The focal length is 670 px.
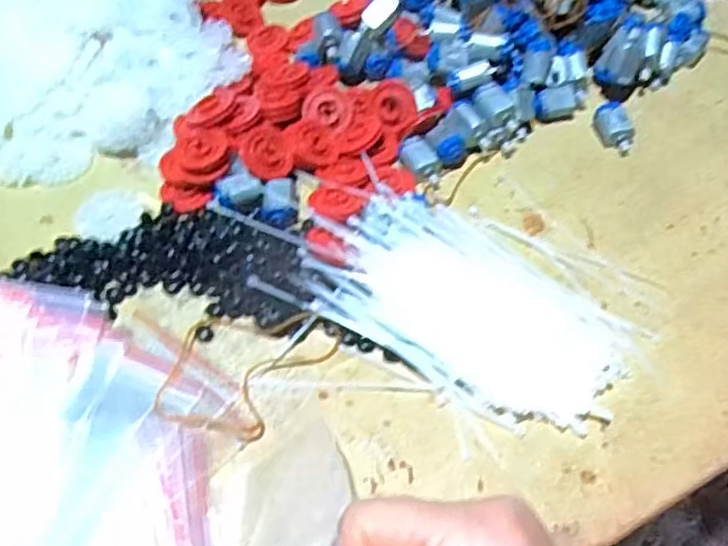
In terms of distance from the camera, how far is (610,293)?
368 mm

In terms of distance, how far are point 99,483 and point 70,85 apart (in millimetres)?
266

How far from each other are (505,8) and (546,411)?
0.274 meters

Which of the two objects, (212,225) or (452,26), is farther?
(452,26)

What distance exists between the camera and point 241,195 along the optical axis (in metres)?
0.396

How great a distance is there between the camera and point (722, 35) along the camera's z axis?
493mm

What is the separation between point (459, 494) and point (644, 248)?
0.183 meters

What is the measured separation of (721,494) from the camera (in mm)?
916

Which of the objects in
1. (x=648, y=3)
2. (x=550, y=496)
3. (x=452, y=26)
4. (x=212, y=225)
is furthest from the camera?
(x=648, y=3)

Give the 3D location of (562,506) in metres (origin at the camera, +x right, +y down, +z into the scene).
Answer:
(0.089, 0.105, 0.301)

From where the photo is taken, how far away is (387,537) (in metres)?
0.207

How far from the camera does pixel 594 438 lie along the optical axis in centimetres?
32.0

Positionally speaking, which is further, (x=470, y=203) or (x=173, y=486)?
(x=470, y=203)

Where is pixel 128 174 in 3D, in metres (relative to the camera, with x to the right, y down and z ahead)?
(-0.147, -0.061, 0.419)

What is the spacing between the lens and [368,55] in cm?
46.2

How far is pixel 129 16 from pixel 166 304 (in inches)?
9.08

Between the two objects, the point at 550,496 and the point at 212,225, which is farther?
the point at 212,225

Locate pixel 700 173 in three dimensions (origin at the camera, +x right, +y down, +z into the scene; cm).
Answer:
(21.0, -6.2, 41.8)

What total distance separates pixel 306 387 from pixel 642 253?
0.675ft

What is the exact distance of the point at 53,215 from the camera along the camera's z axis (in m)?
0.403

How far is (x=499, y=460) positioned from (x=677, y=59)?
0.318 m

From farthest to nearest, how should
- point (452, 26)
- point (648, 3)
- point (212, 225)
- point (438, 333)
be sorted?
point (648, 3)
point (452, 26)
point (212, 225)
point (438, 333)

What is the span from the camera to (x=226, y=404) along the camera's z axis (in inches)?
13.11
